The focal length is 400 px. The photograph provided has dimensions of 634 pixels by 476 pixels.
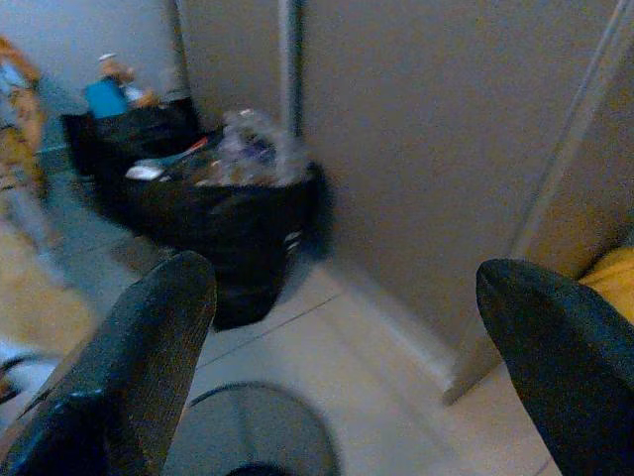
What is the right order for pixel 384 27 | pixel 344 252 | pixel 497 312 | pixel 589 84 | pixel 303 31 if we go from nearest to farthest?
pixel 497 312 → pixel 589 84 → pixel 384 27 → pixel 303 31 → pixel 344 252

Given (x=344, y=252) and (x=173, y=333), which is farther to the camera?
(x=344, y=252)

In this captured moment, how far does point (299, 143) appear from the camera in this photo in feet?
3.19

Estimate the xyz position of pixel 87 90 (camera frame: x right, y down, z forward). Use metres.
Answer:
(-0.621, -0.386, 1.080)

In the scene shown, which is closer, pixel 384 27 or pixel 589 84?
pixel 589 84

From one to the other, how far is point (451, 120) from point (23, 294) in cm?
61.0

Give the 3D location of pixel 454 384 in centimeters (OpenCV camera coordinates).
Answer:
(26.5, 29.1, 77.5)

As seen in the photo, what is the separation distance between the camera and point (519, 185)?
0.58 meters

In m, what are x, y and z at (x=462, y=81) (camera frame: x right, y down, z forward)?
(0.216, -0.227, 0.598)

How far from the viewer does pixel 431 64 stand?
63.0 cm

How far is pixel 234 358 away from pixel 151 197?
39.2cm

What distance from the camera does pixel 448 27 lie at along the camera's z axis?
58.5cm

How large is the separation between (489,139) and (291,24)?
503mm

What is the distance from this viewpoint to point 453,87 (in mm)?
612

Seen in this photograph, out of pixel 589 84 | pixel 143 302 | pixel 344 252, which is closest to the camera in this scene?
pixel 143 302

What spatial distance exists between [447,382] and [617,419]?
83.2cm

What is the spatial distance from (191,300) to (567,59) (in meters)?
0.56

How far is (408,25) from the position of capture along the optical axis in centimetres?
63.8

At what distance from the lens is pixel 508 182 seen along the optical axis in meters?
0.59

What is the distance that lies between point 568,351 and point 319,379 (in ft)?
2.71

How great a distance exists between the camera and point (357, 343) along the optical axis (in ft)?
2.99

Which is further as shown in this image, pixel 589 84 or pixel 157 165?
pixel 157 165

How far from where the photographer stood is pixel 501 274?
0.292ft
